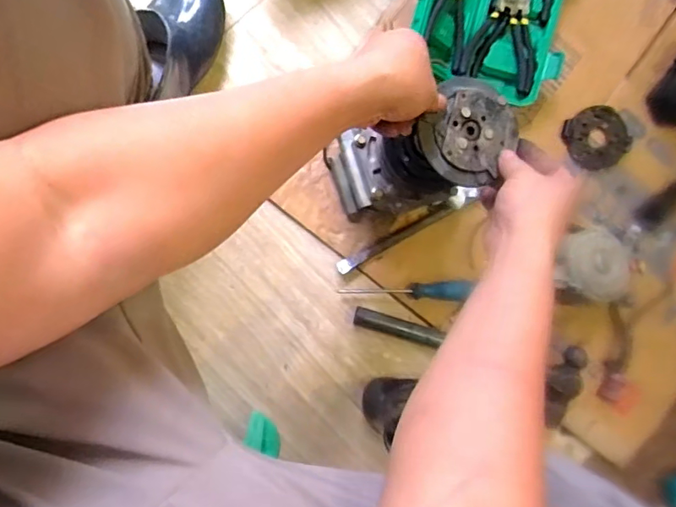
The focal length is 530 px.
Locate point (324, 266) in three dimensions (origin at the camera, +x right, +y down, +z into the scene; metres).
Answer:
(-0.019, 0.018, 0.717)

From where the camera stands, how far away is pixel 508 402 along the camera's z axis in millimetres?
348

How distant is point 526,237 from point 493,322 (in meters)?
0.077

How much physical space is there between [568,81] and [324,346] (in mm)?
513

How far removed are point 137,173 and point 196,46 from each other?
437mm

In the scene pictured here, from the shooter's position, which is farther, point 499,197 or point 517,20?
point 517,20

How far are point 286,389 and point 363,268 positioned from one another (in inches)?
7.74

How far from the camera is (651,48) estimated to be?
2.527 feet

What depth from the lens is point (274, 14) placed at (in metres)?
0.716

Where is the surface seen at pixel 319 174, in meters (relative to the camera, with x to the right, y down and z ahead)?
(-0.025, -0.107, 0.710)

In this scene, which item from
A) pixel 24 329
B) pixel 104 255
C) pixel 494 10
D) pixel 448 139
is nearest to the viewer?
pixel 24 329

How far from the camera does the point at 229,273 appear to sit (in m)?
0.693

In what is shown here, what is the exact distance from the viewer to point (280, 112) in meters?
0.316

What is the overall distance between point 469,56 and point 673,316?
50.3 cm

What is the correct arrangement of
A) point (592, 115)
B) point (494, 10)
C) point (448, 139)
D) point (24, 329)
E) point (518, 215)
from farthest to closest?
1. point (592, 115)
2. point (494, 10)
3. point (448, 139)
4. point (518, 215)
5. point (24, 329)

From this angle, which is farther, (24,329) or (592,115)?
(592,115)

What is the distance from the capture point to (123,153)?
256 mm

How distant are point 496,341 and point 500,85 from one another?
463mm

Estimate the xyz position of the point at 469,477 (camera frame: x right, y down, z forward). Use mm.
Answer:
(79, 135, 317)

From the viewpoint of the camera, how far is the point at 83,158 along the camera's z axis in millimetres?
246

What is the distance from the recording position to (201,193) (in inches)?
11.38

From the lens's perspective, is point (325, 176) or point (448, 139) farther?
point (325, 176)

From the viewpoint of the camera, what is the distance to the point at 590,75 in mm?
757
